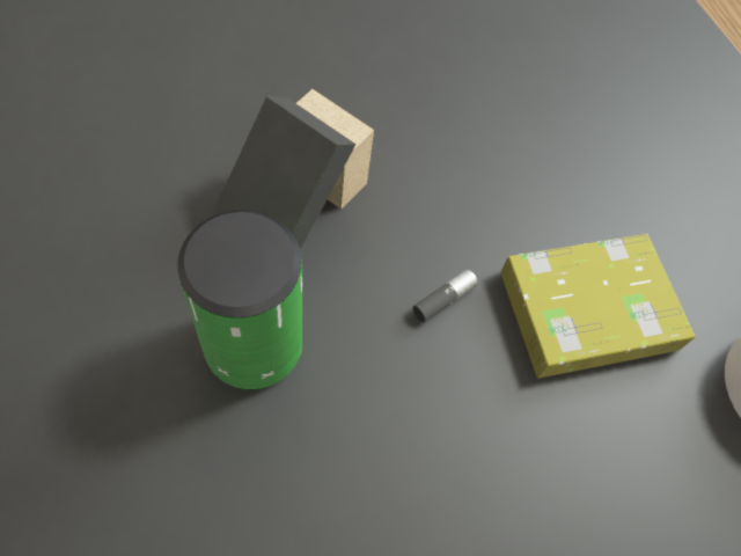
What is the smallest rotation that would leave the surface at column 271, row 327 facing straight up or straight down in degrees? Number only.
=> 90
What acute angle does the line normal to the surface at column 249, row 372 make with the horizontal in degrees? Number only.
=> 0
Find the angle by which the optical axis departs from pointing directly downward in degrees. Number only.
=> 28
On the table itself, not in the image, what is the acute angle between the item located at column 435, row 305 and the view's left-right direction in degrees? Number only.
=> 38
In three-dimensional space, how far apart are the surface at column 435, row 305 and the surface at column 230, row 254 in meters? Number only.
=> 0.171
